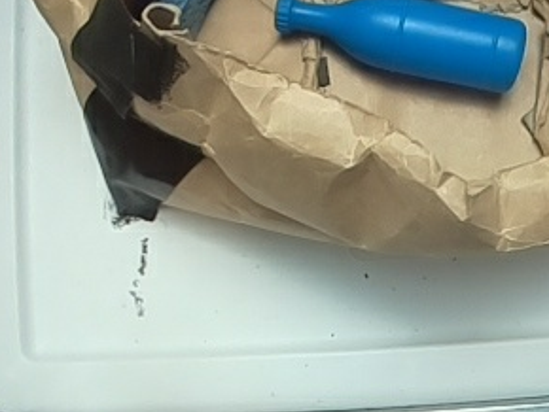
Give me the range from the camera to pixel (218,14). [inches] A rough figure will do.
Around 12 in
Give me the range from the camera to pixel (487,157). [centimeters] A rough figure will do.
Around 30 cm
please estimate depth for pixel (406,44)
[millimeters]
Around 286 mm
